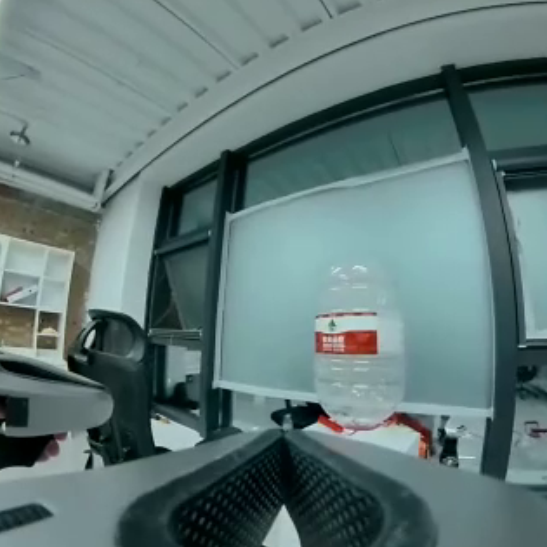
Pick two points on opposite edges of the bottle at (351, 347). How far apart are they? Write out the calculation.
Actual span ≈ 21.7 cm
Edge pixels: (315, 347), (403, 347)
Span in the image = 403 - 315 = 88 px
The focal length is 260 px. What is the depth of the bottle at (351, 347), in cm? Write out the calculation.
Depth = focal length * actual span / span in the image = 260 * 21.7 / 88 = 64.1 cm
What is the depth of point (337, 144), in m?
1.48
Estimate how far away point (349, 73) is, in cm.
117.1
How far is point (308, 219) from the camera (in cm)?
146.0
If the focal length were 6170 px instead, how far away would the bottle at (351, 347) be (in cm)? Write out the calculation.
Depth = focal length * actual span / span in the image = 6170 * 21.7 / 88 = 1521.5 cm
